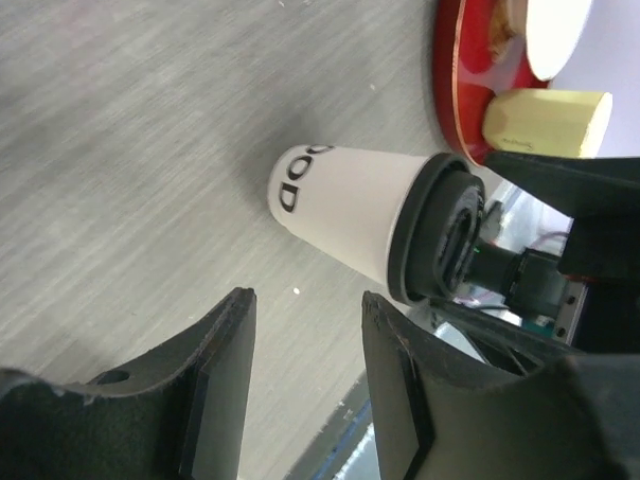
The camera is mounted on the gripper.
Along the depth axis, the spot at pixel (374, 464) lies beyond the spot at pixel (377, 325) by 48.0 cm.
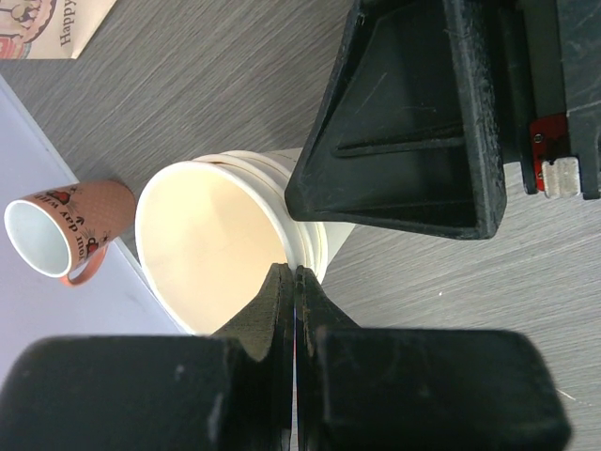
Along the depth axis, the spot at pixel (259, 109) lies beyond the spot at pixel (383, 403) by 25.0 cm.
